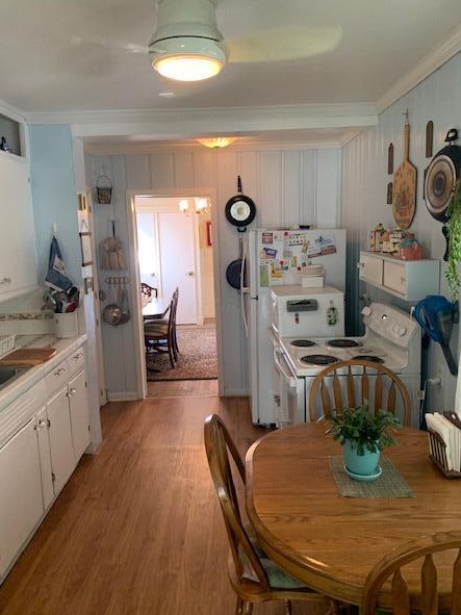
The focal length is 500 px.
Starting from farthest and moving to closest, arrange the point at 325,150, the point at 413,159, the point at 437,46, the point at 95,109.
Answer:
1. the point at 325,150
2. the point at 95,109
3. the point at 413,159
4. the point at 437,46

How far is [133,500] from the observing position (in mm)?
3049

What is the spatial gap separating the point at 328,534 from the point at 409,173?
6.65 ft

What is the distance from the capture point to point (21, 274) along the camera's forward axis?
320cm

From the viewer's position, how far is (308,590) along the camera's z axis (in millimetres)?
1581

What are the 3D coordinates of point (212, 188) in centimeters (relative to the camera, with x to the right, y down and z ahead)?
(-16, -110, 460)

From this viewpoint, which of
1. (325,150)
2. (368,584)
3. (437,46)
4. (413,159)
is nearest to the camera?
(368,584)

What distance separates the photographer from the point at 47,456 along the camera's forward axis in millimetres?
2796

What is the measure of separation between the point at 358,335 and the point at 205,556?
2.24m

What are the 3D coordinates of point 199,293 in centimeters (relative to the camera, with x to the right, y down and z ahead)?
(-52, -23, 831)

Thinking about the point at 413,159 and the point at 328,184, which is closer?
the point at 413,159

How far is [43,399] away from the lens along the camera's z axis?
278 cm

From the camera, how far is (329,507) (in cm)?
152

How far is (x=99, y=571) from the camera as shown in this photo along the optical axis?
241 cm

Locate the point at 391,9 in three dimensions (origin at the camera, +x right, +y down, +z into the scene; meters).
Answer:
(0.59, -1.10, 1.82)

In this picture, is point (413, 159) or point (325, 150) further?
point (325, 150)

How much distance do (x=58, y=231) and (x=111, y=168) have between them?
1357mm

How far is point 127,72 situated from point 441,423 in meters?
2.11

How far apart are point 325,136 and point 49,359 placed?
2.95 metres

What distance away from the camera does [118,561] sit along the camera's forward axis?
2483 mm

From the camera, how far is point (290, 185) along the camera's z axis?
4606 millimetres

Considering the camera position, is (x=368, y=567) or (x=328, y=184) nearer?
(x=368, y=567)

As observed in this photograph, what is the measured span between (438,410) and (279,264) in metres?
1.72
